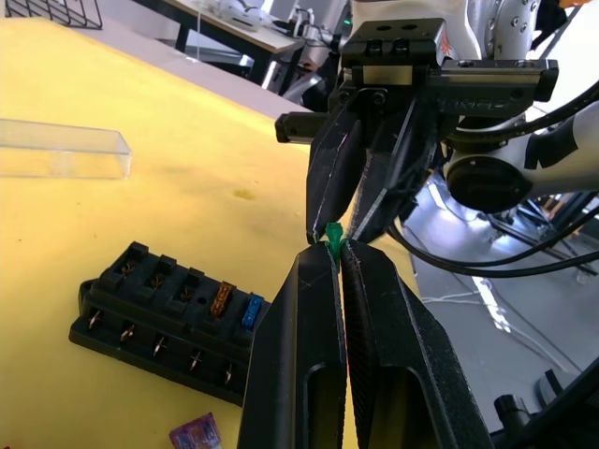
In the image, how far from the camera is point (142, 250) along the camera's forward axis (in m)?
0.179

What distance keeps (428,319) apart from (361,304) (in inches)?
0.48

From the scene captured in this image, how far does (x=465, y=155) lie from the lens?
27.8 cm

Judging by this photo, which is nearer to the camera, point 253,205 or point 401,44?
point 401,44

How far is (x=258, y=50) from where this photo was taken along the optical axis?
3.971 ft

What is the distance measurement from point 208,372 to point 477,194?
238 millimetres

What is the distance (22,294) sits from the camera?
17.6 centimetres

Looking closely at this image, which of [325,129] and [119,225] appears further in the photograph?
[119,225]

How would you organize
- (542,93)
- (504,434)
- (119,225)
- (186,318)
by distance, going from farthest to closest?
(504,434) → (119,225) → (186,318) → (542,93)

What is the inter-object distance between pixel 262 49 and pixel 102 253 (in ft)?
3.783

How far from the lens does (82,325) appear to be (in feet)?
0.528

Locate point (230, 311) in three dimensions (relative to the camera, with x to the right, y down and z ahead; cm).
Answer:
(-3.3, 4.2, 17.6)

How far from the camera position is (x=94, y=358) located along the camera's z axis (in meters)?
0.163

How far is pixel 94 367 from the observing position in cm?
16.0

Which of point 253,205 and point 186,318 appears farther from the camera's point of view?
point 253,205

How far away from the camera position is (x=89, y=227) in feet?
0.739

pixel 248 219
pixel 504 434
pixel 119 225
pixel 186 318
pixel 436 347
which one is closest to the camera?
pixel 436 347

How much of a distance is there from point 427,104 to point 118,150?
220 millimetres

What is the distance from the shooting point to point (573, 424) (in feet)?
1.460

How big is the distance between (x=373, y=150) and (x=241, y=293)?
0.341 feet

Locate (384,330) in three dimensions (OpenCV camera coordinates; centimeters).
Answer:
(1.4, 1.8, 6.2)

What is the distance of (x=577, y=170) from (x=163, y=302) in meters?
0.289

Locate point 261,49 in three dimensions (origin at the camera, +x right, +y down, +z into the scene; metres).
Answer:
(-0.124, -0.568, 1.205)
